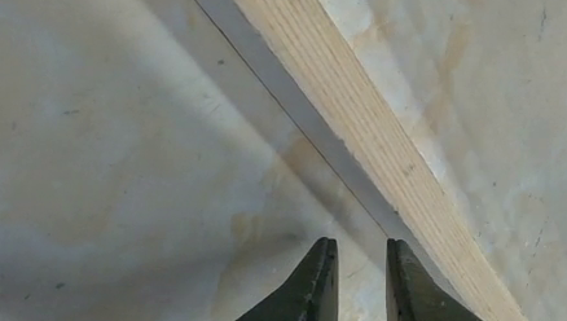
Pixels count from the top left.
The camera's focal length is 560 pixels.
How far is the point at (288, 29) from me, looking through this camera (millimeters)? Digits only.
116
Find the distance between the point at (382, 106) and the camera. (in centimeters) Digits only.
14
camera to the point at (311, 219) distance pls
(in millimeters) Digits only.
153
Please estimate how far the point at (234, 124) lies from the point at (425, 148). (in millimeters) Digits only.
62
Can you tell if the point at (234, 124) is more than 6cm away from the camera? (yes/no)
yes
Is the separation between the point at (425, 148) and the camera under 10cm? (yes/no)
no
